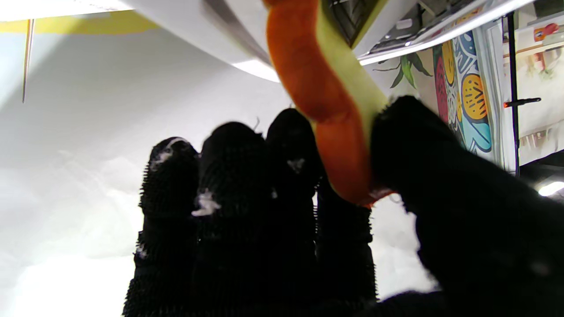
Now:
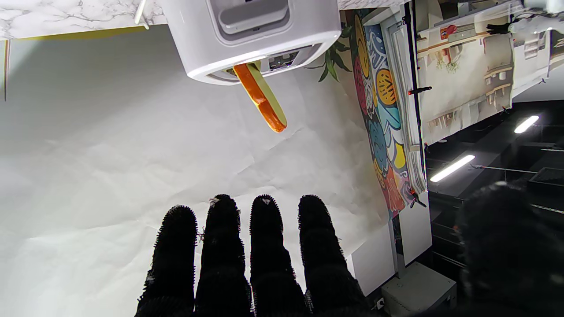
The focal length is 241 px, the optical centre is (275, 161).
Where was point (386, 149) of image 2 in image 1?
hidden
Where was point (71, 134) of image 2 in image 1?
[86, 144]
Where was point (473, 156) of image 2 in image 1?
[562, 184]
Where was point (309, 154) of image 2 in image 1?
hidden
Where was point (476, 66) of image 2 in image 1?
out of view
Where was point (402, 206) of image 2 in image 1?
hidden
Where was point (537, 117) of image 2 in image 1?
out of view
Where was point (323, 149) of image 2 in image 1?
hidden
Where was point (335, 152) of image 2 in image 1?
hidden
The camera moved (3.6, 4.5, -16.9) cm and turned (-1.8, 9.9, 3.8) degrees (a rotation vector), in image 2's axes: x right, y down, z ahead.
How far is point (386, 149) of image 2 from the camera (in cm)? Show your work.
Match in image 1: hidden, so can't triangulate
Estimated depth ≈ 125.6 cm
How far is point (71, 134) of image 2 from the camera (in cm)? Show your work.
Match in image 1: (86, 144)
Lens distortion: small
Corrected for the turn = (86, 144) rotated by (1.8, -9.9, -3.8) degrees = (6, 149)
Disparity in x = 6 - 71 = -65 px
Pixels from centre = 6 - 275 = -269 px
Depth = (focal length * move right - pixels from centre * move ahead) / disparity = (241 * 3.6 - (-269) * (-16.9)) / (-65) = (867.6 - 4546.1) / (-65) = -3678.5 / (-65) = 56.6 cm
